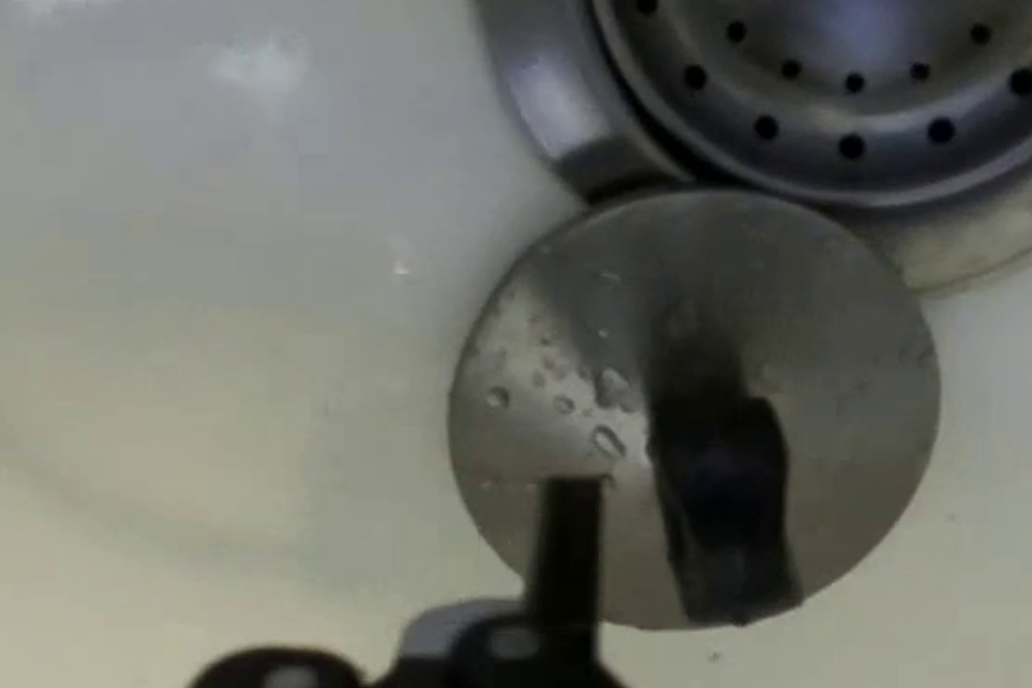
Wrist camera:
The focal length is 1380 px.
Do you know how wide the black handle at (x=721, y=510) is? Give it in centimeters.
About 1.7 cm across.

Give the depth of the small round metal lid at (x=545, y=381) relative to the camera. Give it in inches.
Estimated at 7.9 in.

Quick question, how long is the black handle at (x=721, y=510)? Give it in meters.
I'd say 0.032 m.

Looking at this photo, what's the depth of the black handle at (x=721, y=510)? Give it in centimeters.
It's roughly 18.1 cm from the lens.

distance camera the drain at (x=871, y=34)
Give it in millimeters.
I'd say 193 mm.

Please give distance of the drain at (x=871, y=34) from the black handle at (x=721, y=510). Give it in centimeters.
The distance is about 7.1 cm.

